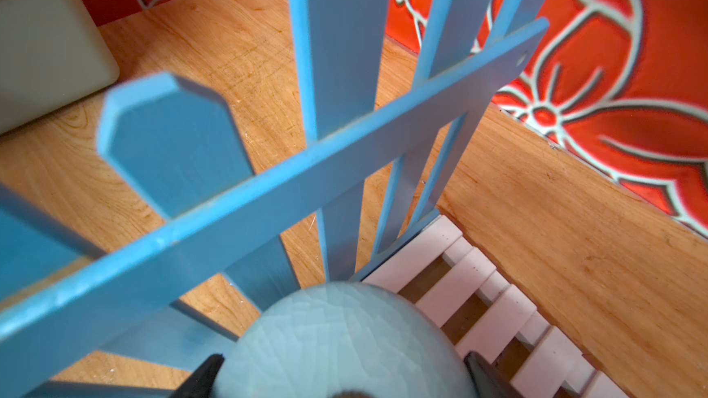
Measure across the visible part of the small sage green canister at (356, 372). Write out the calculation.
Real size: about 7.2 cm
Endpoints: (219, 372), (468, 372)
Apparent size = 468 - 219 = 249 px
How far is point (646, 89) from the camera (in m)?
0.231
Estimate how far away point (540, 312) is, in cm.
19.5
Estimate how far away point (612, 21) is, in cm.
22.5
